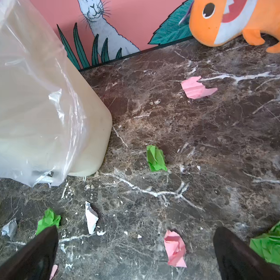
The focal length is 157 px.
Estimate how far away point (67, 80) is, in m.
0.253
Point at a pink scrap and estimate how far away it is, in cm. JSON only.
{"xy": [175, 249], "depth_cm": 25.9}
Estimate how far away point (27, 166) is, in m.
0.225
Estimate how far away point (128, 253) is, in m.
0.292
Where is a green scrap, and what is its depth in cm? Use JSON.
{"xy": [271, 244], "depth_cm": 21.2}
